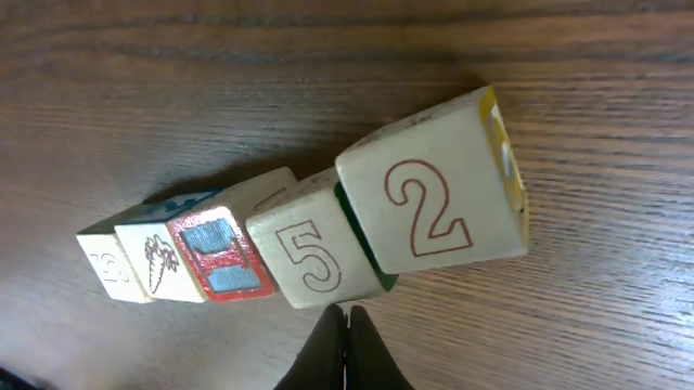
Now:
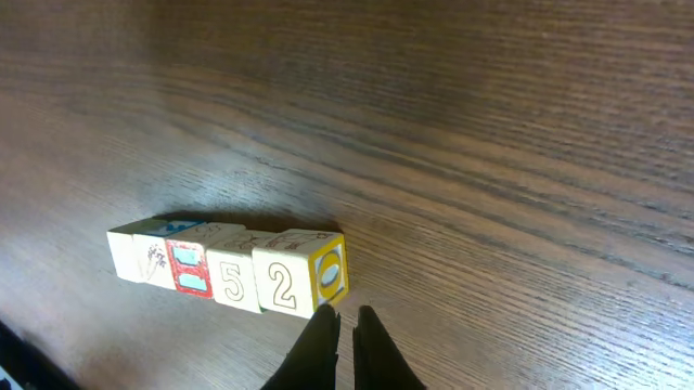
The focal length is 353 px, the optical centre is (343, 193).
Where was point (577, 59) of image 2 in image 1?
out of view
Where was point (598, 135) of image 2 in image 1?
out of view
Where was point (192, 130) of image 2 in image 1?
[138, 49]
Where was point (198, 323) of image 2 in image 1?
[225, 334]
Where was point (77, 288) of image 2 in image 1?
[68, 320]
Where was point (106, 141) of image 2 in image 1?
[31, 114]
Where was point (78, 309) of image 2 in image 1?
[78, 343]
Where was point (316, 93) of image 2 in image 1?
out of view
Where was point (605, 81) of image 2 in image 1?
out of view
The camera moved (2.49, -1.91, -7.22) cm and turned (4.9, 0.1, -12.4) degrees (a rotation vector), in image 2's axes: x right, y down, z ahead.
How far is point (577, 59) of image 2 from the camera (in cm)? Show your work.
Same point in image 1: out of view, so can't triangulate
Estimated depth: about 11.0 cm
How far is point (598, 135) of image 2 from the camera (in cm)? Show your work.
Same point in image 1: out of view, so can't triangulate
Estimated depth: about 11.1 cm
